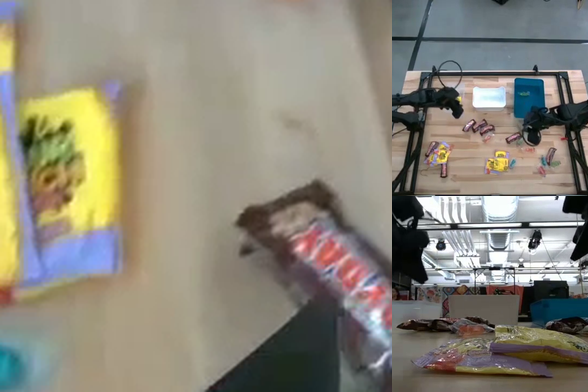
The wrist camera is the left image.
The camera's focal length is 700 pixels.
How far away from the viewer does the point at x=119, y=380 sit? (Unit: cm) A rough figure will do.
26 cm.
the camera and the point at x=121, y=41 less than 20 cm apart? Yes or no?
No.
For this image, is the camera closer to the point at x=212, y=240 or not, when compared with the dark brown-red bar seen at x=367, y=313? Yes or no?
No.
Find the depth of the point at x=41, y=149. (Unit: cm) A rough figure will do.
29 cm.
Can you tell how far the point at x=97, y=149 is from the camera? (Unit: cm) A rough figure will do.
28 cm.
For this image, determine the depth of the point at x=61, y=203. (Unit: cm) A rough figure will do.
28 cm.
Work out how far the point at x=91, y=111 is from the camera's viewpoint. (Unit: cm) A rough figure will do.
29 cm.
